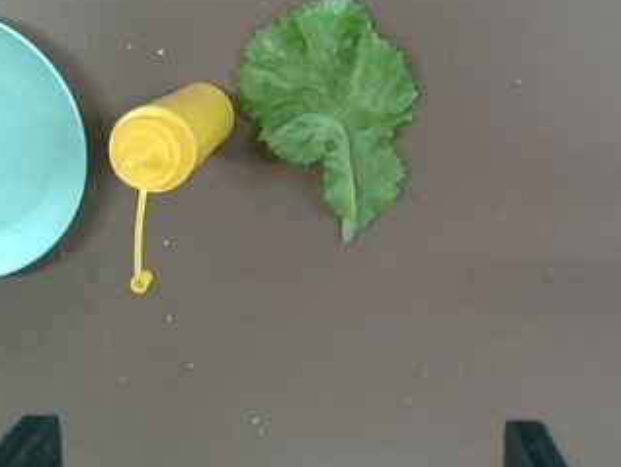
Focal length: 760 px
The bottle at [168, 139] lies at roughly 0.398m from the camera.
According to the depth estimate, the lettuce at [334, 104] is 0.526m from the camera.
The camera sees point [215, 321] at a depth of 0.593m.
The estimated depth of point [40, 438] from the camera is 0.145m.
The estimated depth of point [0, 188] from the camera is 0.566m.
